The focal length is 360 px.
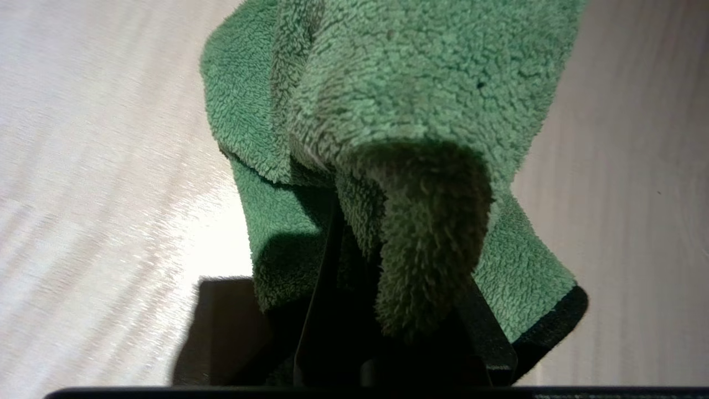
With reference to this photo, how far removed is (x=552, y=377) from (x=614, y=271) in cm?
6.0

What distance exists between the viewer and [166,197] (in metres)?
0.13

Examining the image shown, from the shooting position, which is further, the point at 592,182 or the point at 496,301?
the point at 592,182

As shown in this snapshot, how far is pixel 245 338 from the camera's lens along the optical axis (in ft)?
0.40

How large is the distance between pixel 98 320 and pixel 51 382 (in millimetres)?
21

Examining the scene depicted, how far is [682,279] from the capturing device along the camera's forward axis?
17.6cm

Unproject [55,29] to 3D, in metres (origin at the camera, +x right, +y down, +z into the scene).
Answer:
(-0.111, -0.064, 0.129)

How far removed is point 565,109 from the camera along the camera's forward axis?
7.10 inches

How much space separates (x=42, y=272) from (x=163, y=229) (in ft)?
0.12

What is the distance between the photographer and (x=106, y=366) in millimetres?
112

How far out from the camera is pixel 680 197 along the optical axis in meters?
0.19

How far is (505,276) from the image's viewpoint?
11.8cm

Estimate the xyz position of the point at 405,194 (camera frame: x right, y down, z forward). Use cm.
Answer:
(0.9, -0.1, 6.8)

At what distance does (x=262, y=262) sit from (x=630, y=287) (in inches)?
6.67

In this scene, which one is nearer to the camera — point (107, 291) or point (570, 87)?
point (107, 291)

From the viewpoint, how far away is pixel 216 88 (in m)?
0.12
